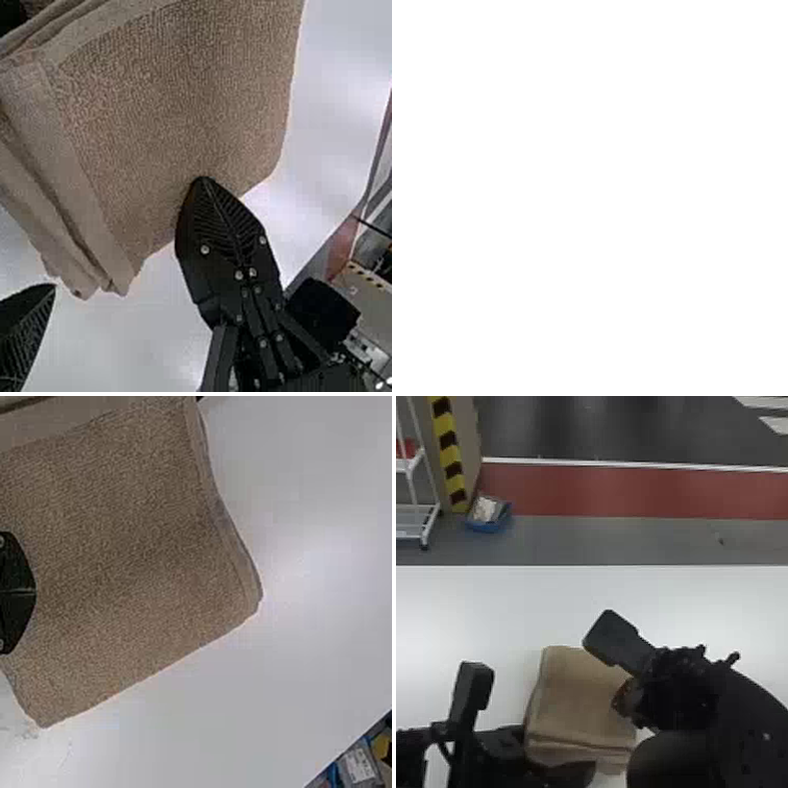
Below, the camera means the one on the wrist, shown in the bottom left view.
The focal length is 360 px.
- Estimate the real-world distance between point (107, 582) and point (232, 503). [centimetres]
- about 12.4 centimetres
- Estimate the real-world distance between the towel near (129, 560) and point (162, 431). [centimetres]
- about 8.0 centimetres
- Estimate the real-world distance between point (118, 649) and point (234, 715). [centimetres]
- about 17.2 centimetres
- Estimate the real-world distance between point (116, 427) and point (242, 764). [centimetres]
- about 33.9 centimetres
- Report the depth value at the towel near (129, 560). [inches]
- about 8.8 inches
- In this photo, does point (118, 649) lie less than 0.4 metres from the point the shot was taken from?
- yes
